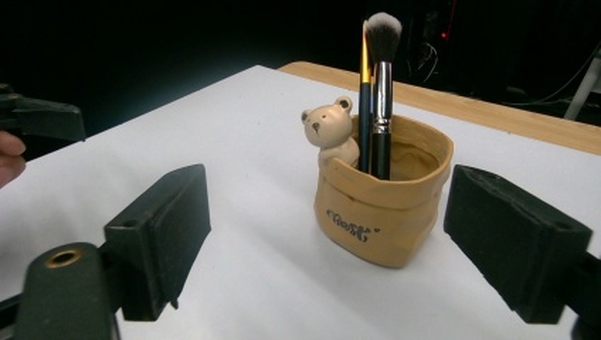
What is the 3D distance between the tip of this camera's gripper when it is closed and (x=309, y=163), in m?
0.194

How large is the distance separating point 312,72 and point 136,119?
0.293 metres

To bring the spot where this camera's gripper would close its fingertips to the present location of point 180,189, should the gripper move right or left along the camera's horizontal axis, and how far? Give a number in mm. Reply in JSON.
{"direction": "left", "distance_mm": 39}

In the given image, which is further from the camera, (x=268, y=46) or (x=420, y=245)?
(x=268, y=46)

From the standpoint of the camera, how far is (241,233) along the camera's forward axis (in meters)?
0.242

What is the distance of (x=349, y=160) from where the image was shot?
0.580 feet

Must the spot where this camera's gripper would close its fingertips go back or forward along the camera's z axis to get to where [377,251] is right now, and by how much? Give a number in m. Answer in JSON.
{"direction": "forward", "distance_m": 0.079}

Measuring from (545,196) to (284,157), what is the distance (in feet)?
0.737

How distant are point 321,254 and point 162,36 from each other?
104.1 cm

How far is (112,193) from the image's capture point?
11.70 inches

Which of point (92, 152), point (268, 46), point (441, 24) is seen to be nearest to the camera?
point (92, 152)

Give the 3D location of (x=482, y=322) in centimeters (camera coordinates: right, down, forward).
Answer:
(10.3, 8.6, 17.2)

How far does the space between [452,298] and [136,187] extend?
0.933 feet

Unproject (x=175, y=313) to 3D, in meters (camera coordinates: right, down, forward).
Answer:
(-0.079, 0.091, 0.194)

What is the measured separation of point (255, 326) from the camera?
7.19 inches

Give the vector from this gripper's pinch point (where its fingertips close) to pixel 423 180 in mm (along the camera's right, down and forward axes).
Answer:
(54, -1, 44)

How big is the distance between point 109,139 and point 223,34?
36.45 inches

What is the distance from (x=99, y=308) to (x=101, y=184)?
0.315 m

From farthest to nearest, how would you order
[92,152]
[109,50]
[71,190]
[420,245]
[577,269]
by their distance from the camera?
[109,50] > [92,152] > [71,190] > [420,245] > [577,269]

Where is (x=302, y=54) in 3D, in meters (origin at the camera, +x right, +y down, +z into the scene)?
(0.013, -0.545, 1.453)

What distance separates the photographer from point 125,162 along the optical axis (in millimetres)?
340

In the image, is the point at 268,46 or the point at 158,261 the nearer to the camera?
the point at 158,261

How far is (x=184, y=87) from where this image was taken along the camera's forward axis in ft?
3.703

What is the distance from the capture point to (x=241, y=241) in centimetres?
23.6

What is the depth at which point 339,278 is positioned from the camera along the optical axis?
0.665 feet

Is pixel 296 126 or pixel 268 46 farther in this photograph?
pixel 268 46

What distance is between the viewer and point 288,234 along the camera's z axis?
0.237 m
